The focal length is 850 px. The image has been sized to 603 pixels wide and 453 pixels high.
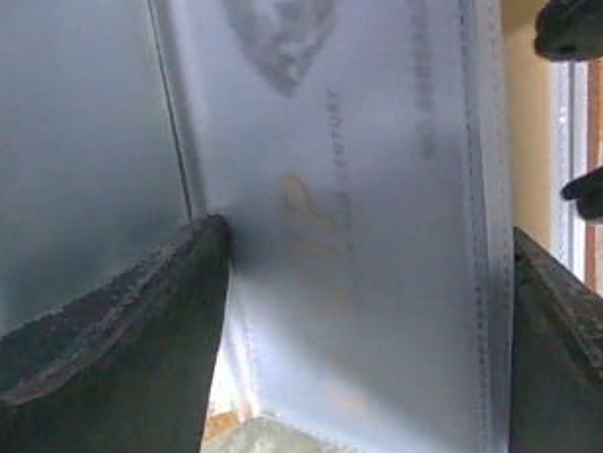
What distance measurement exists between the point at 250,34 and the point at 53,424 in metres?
0.070

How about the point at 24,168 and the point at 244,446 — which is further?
the point at 244,446

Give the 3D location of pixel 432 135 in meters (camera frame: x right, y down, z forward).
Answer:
(0.018, -0.013, 0.115)

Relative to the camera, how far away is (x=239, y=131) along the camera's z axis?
0.453 ft

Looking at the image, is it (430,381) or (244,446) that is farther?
(244,446)

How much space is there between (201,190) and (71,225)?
2.4cm

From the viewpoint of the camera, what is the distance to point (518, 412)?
4.59 inches

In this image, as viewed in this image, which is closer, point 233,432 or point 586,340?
point 586,340

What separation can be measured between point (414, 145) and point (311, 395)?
0.186 ft

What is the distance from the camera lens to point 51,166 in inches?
5.16

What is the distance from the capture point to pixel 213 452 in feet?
0.619

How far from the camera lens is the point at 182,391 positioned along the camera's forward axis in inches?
4.82

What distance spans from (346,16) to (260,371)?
74mm

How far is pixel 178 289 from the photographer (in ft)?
0.388

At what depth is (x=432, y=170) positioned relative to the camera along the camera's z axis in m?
0.117

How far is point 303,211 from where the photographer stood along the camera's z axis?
0.137m

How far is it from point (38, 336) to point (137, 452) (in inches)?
0.72

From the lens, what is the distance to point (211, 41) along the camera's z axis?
13.4 cm

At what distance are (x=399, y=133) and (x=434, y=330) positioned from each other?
32mm

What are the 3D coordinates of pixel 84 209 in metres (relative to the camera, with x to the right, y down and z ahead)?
(-0.034, -0.003, 0.137)

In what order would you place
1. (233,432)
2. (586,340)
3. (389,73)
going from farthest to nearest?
(233,432), (389,73), (586,340)

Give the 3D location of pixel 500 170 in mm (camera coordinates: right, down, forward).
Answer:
(28, -8, 114)

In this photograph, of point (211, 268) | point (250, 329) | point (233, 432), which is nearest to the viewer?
point (211, 268)
